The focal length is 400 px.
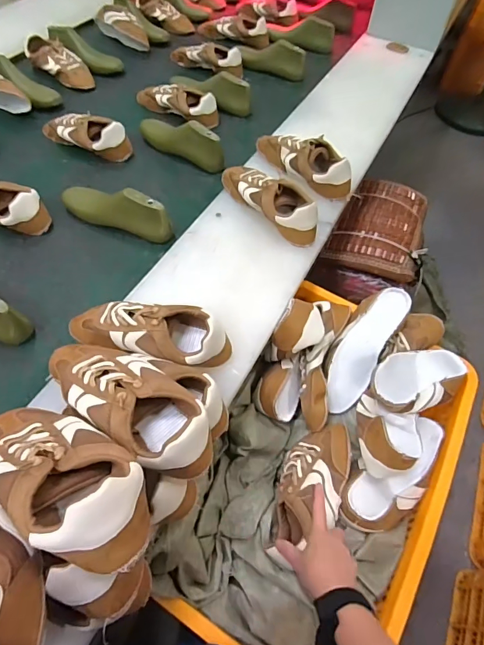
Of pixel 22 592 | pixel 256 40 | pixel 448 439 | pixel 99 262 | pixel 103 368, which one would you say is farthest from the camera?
pixel 256 40

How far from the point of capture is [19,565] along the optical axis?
0.33 m

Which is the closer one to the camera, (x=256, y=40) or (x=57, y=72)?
(x=57, y=72)

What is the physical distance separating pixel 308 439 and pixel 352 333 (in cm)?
20.0

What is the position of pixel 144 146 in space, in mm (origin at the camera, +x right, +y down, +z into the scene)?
(-246, -443, 1016)

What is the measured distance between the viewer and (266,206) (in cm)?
74.7

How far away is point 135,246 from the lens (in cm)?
80.6

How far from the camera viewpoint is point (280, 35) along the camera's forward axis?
1.36 meters

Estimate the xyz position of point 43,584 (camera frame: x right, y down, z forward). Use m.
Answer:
(-0.169, 0.224, 0.345)

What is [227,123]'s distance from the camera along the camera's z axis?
1135mm

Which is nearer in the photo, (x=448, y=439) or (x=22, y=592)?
(x=22, y=592)

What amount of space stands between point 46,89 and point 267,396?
3.259ft

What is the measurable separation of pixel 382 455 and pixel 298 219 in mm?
416

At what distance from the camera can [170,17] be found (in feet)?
4.63

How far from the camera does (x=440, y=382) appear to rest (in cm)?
70.0

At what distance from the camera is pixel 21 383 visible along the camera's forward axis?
0.65 meters

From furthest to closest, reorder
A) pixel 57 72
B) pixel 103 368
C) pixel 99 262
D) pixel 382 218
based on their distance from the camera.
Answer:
pixel 57 72 → pixel 382 218 → pixel 99 262 → pixel 103 368

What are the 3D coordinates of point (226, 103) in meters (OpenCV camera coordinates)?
(-0.042, -0.600, 1.105)

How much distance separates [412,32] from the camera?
1.34 m

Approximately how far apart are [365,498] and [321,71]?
1.34 metres

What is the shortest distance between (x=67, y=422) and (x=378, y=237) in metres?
0.85

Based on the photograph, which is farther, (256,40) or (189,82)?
(256,40)

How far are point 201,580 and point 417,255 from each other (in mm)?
831
